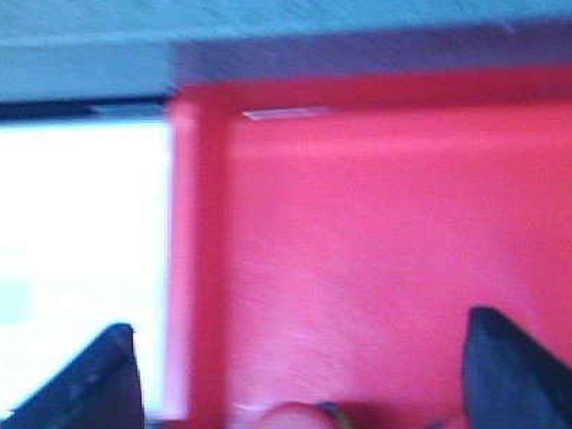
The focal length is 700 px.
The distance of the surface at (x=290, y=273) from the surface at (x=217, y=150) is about 7.0 centimeters.
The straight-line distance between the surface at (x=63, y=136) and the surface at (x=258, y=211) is 11.7 centimeters.
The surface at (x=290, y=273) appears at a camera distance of 33.9 centimeters.
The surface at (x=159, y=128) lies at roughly 37.0 centimeters from the camera.
